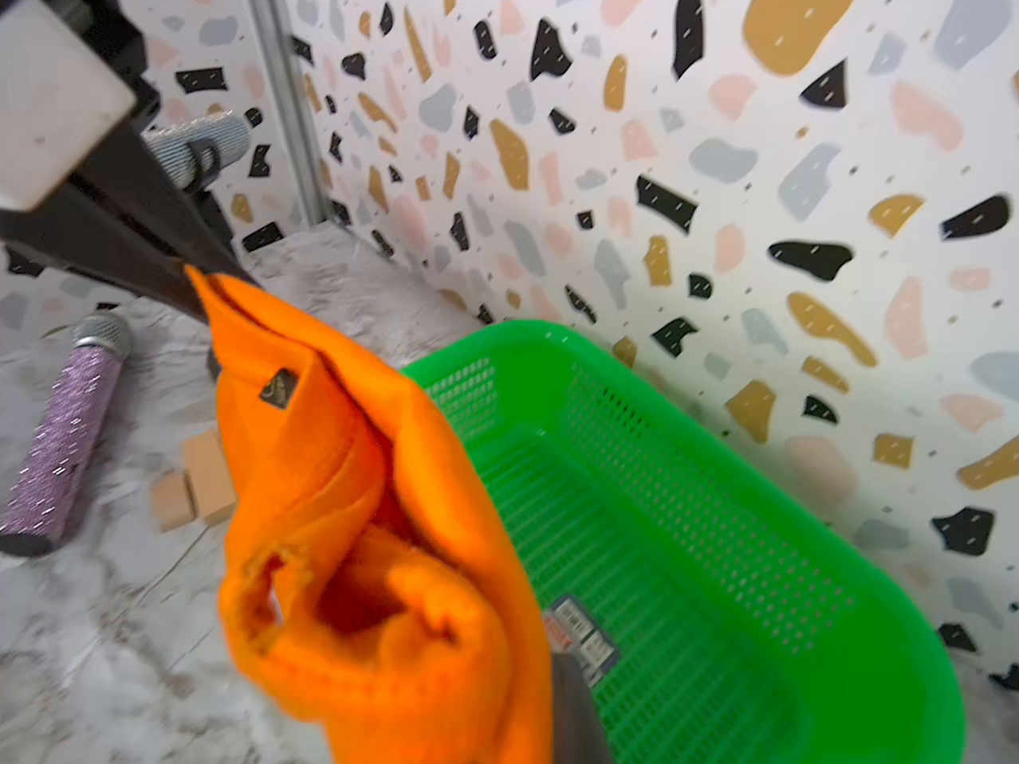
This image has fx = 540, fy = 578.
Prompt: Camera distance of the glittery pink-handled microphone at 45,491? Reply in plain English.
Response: In this image, the depth of the glittery pink-handled microphone at 45,491 is roughly 40.3cm.

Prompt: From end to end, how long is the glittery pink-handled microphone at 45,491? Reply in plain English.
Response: The maximum extent of the glittery pink-handled microphone at 45,491 is roughly 22.3cm.

